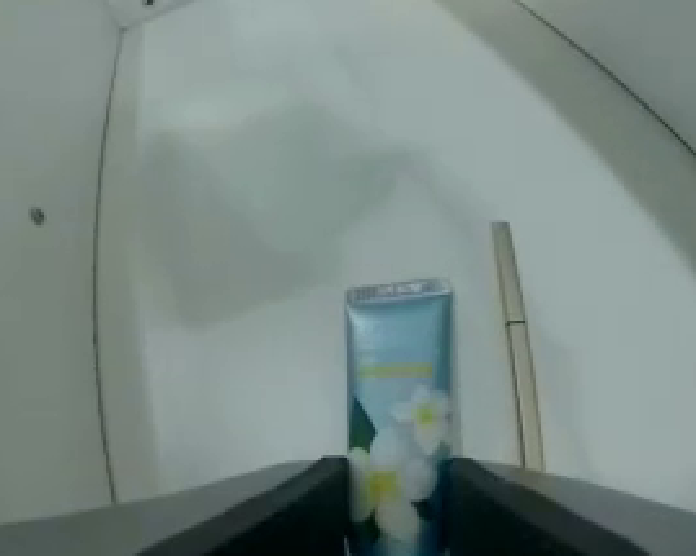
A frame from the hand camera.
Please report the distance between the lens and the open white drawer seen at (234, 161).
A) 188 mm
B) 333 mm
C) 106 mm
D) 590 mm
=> A
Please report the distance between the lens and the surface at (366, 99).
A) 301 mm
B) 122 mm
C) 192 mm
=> C
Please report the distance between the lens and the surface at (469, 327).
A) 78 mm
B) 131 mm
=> B
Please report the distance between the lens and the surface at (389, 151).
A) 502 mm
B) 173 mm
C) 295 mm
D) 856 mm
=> B
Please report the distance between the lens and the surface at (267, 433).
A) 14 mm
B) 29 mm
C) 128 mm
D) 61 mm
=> C
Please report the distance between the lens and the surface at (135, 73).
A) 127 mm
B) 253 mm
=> B
